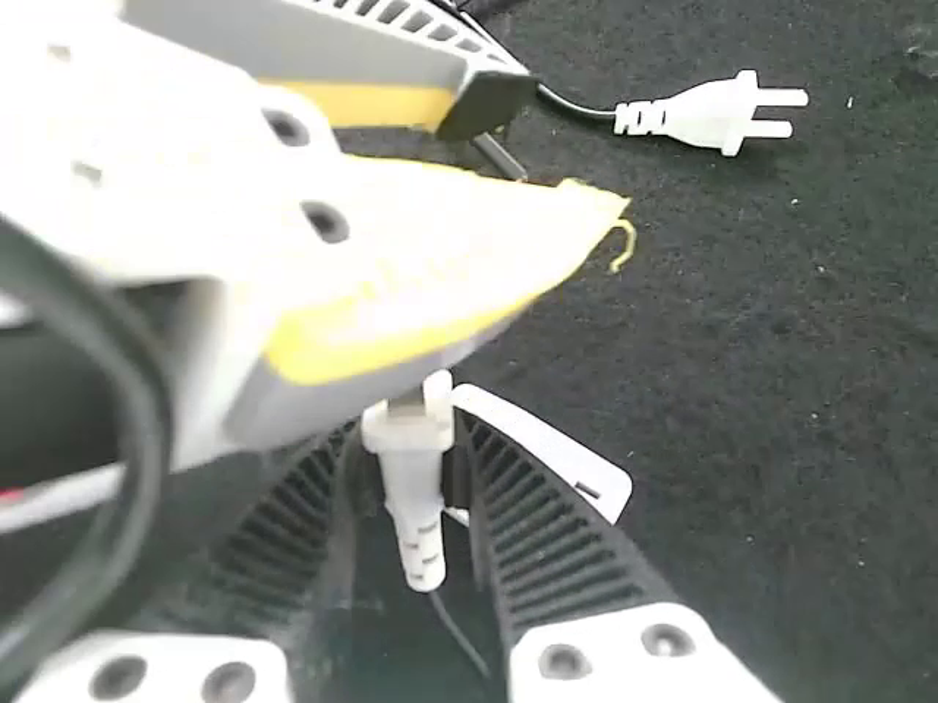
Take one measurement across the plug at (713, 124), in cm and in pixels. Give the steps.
Real size: about 2.1 cm
Endpoints: (703, 84), (721, 152)
Size in pixels = sqrt((721 - 703)^2 + (152 - 84)^2) = 70 px
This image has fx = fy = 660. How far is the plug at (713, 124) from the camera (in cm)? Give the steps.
Distance from the camera = focal length * real size / size in pixels = 660 * 2.1 / 70 = 19.8 cm
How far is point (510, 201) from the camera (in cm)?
8.4
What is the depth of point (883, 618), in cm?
17.0
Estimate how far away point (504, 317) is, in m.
0.08
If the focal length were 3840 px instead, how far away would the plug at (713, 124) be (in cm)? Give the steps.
Distance from the camera = focal length * real size / size in pixels = 3840 * 2.1 / 70 = 115.2 cm
